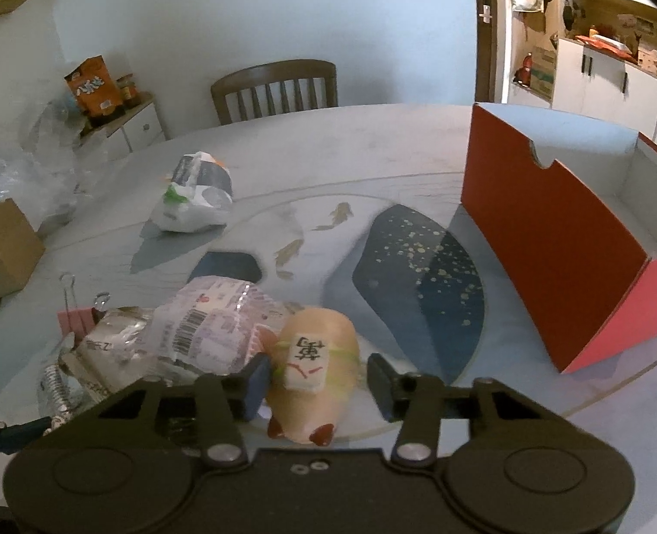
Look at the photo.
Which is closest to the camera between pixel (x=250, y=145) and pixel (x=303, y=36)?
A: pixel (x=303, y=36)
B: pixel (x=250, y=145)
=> B
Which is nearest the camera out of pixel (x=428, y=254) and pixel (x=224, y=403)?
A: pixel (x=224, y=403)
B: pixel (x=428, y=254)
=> A
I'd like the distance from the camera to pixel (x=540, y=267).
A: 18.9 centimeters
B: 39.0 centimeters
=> A
